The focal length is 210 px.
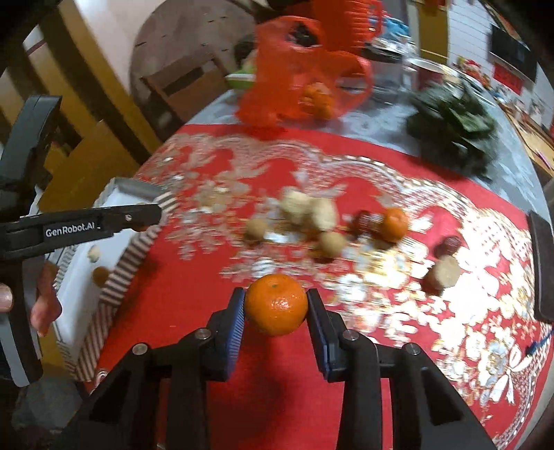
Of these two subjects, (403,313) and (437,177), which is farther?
(437,177)

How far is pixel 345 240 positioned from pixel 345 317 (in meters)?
0.074

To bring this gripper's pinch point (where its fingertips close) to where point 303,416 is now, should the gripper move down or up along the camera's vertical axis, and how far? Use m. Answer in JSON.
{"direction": "down", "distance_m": 0.111}

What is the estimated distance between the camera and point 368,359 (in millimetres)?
58

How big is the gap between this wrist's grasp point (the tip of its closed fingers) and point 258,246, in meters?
0.096

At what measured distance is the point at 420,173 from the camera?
0.214m

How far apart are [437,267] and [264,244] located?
6.70 inches

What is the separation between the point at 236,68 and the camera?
0.768 metres

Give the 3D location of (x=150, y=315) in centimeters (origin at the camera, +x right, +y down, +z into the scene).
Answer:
(-14.5, 9.1, 20.9)

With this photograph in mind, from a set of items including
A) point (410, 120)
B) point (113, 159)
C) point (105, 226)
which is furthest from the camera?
point (113, 159)

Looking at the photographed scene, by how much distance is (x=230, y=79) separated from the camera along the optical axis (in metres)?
0.397

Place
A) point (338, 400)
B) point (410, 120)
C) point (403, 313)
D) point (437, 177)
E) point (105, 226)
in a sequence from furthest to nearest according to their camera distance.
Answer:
point (410, 120) > point (437, 177) > point (403, 313) > point (338, 400) > point (105, 226)

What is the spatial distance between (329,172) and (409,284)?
158mm

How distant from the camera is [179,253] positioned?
0.795 feet

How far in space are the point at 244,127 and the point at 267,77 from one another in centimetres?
12.2

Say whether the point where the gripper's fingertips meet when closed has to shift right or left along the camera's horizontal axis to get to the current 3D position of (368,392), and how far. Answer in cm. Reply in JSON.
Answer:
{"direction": "right", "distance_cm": 2.6}

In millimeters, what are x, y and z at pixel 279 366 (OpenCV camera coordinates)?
(5, 109, 157)

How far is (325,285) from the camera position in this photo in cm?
18.3

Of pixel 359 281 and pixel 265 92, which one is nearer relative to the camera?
pixel 359 281

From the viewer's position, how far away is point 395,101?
309 mm

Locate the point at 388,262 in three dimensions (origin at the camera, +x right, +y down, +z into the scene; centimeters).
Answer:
(10.7, 2.2, 17.7)

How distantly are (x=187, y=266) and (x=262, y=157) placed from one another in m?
0.180

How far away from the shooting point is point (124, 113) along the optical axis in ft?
1.861

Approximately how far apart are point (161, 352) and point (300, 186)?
22.3cm

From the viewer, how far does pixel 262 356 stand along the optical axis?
0.165 m

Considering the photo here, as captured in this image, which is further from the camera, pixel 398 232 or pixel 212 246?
pixel 212 246

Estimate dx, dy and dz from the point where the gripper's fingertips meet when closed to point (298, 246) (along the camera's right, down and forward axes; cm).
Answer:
(2.4, -2.8, 7.9)
